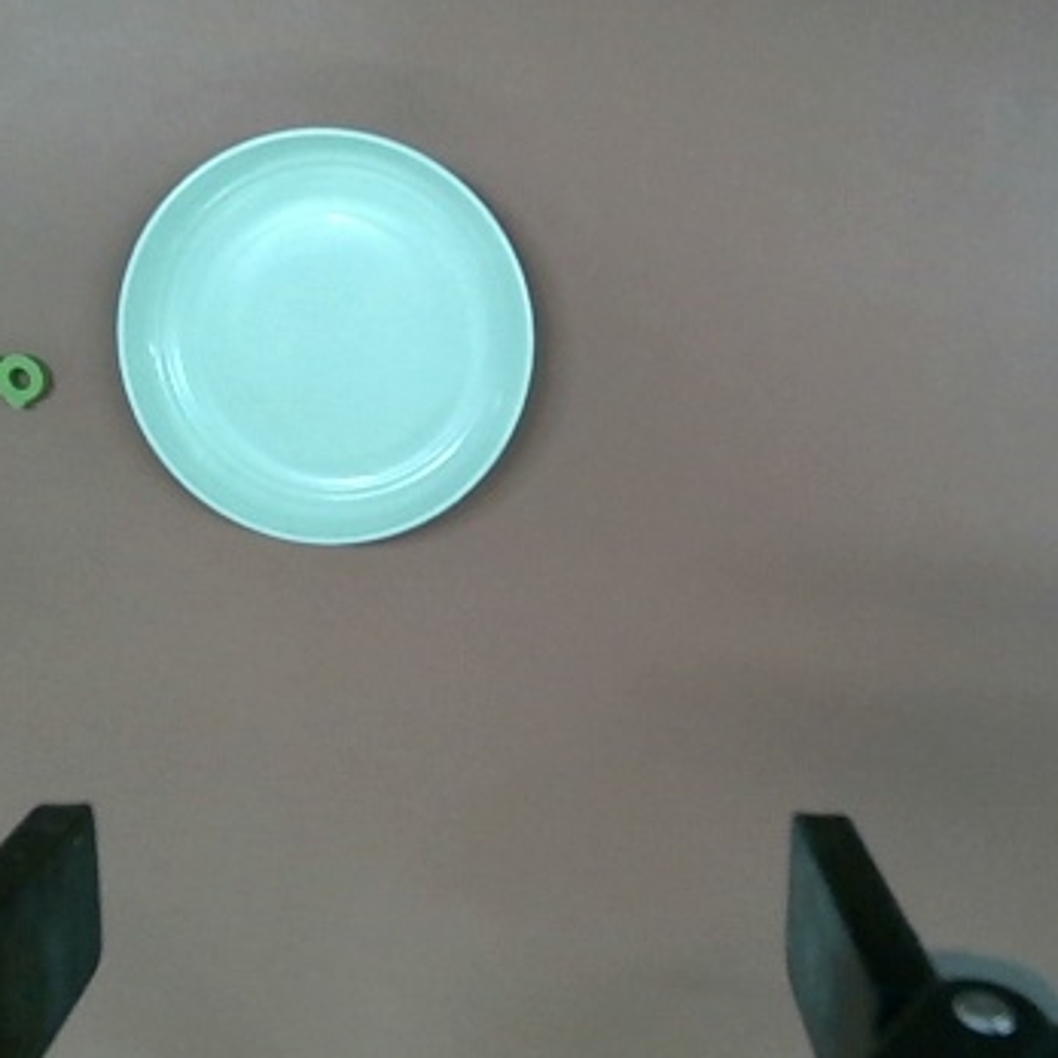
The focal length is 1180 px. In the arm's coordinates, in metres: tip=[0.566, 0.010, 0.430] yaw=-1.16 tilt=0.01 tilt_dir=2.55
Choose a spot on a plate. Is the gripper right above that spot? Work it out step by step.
Plate: pixel (324, 306)
Spot straight below the gripper: (510, 429)
Error right in the image: about -0.091 m
Error up in the image: about 0.060 m
Image right, in the arm's axes = (cos(yaw), sin(yaw)) = (cos(-1.16), sin(-1.16)) = (0.399, -0.917)
Image up, in the arm's axes = (-sin(yaw), cos(yaw)) = (0.917, 0.399)
Move = error right * image right + error up * image up = -0.091 * (0.399, -0.917) + 0.060 * (0.917, 0.399) = (0.019, 0.107) m
Target = tip + move = (0.566, 0.010) + (0.019, 0.107) = (0.585, 0.117) m
Distance to move = sqrt(0.019^2 + 0.107^2) = 0.109 m
Lined up (within 0.02 m)? 0.109 >= 0.02, so no
